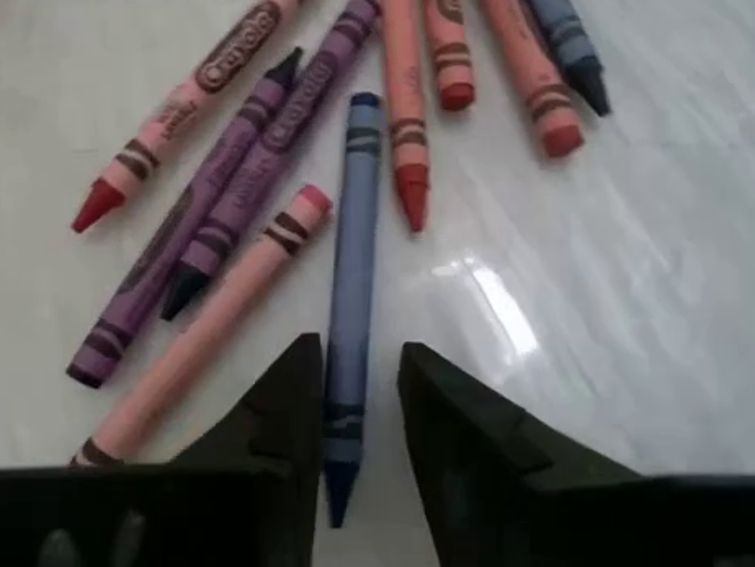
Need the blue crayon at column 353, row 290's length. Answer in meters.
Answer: Roughly 0.093 meters.
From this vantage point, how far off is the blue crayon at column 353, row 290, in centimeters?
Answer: I'd estimate 11.0 centimeters.
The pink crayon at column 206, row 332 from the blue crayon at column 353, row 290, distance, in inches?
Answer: The distance is about 1.3 inches.
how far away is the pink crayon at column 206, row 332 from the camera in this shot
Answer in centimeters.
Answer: Depth: 11.0 centimeters.
